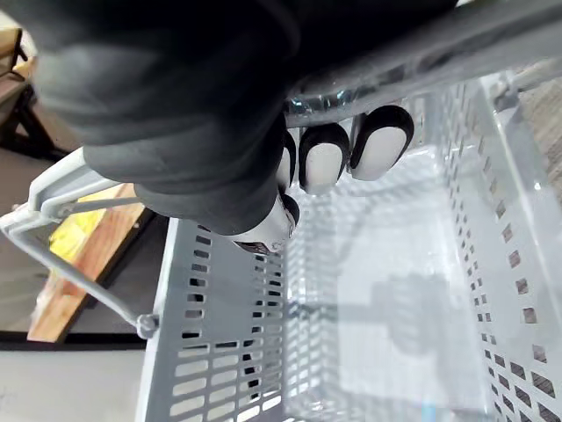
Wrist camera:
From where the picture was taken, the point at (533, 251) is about 12cm away.
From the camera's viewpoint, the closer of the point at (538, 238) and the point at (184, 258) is the point at (538, 238).
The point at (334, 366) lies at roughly 31cm from the camera.
